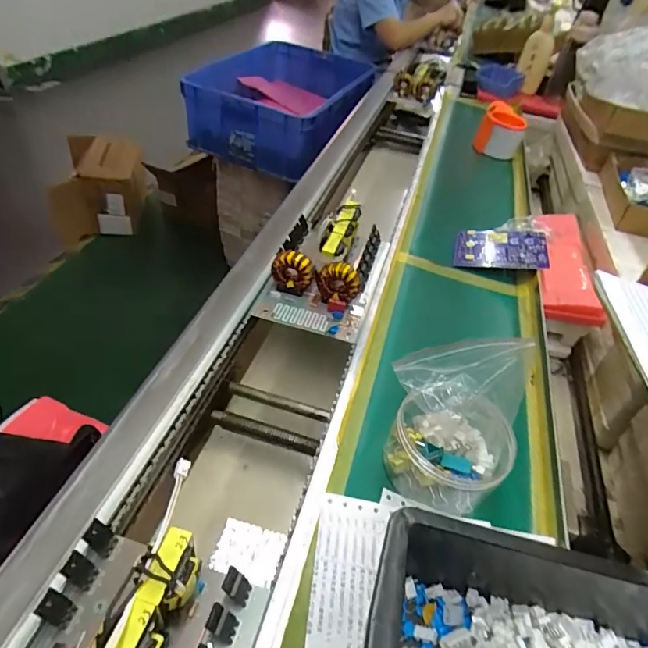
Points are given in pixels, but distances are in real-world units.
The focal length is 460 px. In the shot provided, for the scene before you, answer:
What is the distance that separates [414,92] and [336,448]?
106.3 cm

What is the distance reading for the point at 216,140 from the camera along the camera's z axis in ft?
4.260

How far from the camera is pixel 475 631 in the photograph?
27.7 centimetres

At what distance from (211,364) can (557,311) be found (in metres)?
0.437

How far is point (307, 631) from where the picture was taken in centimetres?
30.1

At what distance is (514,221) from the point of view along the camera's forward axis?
2.326 feet

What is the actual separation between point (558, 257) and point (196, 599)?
0.607 m

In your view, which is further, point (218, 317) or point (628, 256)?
point (628, 256)

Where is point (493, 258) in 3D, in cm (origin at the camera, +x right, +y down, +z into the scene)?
(23.6, -9.1, 63.9)

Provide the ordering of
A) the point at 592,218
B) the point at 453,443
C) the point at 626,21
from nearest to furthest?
1. the point at 453,443
2. the point at 592,218
3. the point at 626,21

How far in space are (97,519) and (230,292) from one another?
0.896 ft

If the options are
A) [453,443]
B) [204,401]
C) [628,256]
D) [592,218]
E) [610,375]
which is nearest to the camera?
[453,443]

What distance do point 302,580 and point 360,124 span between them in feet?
3.105

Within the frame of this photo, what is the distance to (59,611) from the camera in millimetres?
295

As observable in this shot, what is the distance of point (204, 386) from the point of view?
1.500 ft

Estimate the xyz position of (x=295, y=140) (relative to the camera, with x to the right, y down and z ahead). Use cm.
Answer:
(-7.8, -50.6, 126.1)

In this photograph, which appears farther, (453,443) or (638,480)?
(638,480)

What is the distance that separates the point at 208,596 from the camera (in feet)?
1.069

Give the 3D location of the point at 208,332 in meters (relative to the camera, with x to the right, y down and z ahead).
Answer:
(-0.124, 0.010, 0.493)

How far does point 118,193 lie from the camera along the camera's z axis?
1.761 metres

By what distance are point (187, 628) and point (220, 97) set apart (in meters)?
1.335

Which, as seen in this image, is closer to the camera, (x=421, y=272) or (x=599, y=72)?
(x=421, y=272)

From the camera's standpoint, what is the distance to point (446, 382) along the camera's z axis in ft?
1.231
